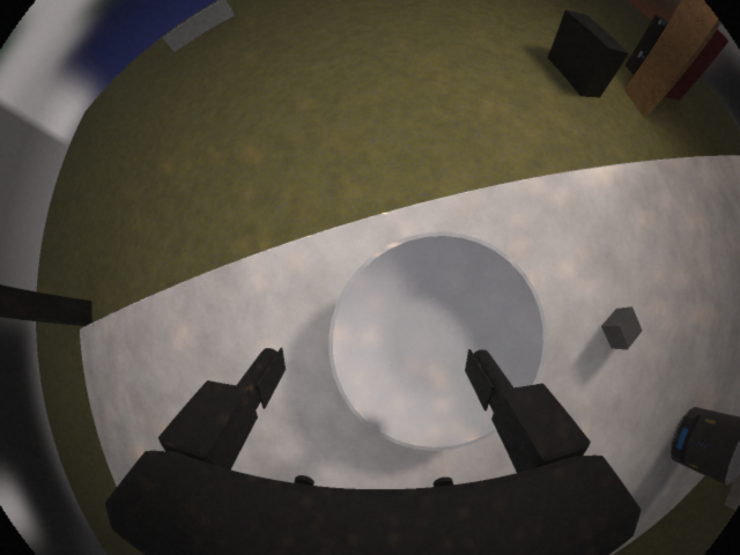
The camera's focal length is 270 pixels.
Q1. is the block more right than the gripper fingers
A1. Yes

Q2. How far is the bowl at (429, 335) from where the fingertips are, in inches?
A2. 3.1 inches

Q3. Under 7.8 inches from my fingertips to pixel (250, 311)?
A3. Yes

Q4. What is the fingertip distance to pixel (465, 402), in inches?
A4. 3.9 inches

Q5. How far from the tips of my gripper is pixel (350, 347), in inches?
A5. 2.4 inches

Q6. Compute the depth of the block in camera coordinates. Report lengths in inches.
A6. 6.0 inches

